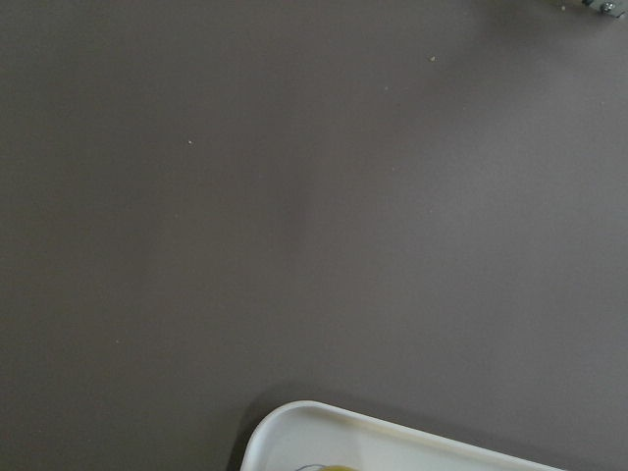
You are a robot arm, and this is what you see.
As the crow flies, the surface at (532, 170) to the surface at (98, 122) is thirty centimetres.
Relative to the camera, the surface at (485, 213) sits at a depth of thirty-three centimetres.
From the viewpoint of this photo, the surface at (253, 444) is twenty-seven centimetres away.
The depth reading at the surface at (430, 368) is thirty centimetres.
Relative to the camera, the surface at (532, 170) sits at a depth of thirty-four centimetres.
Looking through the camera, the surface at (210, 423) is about twenty-seven centimetres away.
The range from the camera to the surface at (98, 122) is twenty-nine centimetres.
